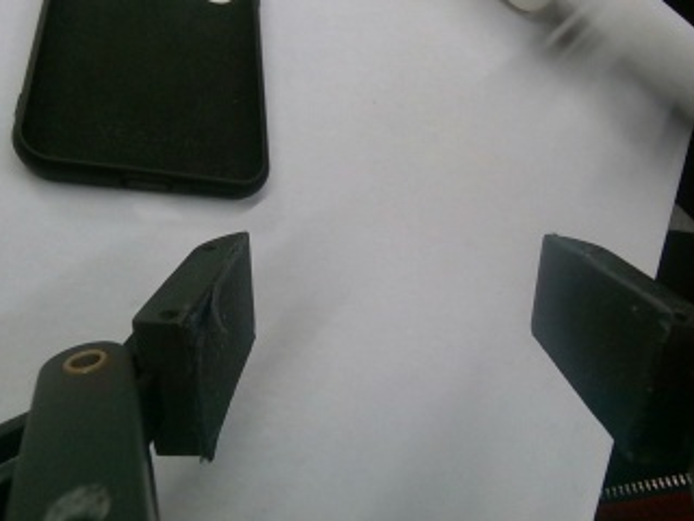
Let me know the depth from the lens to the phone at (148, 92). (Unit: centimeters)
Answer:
17 cm, roughly.
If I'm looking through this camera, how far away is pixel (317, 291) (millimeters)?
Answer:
The camera is 165 mm from pixel (317, 291).
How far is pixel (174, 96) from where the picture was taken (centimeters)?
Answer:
I'd estimate 17 cm.
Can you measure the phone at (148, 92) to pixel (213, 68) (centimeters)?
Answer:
Roughly 3 cm in a straight line.
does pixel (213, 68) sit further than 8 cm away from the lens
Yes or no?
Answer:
yes
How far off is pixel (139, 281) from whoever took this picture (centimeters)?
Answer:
Somewhere near 14 cm.
